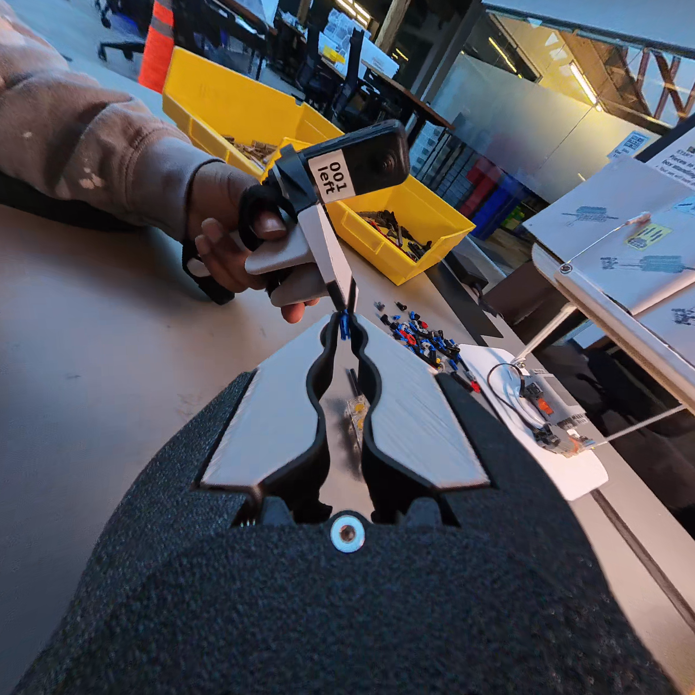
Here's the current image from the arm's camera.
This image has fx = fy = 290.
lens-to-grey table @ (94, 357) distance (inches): 7.4
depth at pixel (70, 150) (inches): 8.7
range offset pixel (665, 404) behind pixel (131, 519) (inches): 64.8
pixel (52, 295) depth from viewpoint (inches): 8.0
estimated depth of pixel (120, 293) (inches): 9.0
